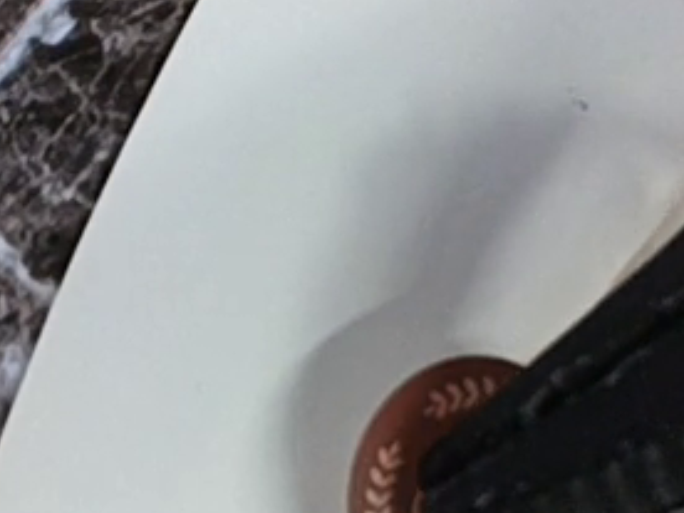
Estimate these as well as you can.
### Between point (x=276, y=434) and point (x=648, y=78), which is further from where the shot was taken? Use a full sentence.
Of point (x=648, y=78) and point (x=276, y=434), the one sitting further away is point (x=648, y=78).

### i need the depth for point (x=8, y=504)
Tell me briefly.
Judging by eye, point (x=8, y=504) is 3.4 inches from the camera.

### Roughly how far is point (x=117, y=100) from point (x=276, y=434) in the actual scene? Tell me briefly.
distance from point (x=117, y=100) to point (x=276, y=434) is roughly 1.7 inches

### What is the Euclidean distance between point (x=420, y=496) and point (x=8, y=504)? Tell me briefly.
The distance from point (x=420, y=496) to point (x=8, y=504) is 1.8 inches.

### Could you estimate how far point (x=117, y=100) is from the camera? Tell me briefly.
Measured from the camera, point (x=117, y=100) is 3.9 inches away.

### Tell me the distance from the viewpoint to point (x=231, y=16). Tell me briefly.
The scene depth at point (x=231, y=16) is 4.1 inches.

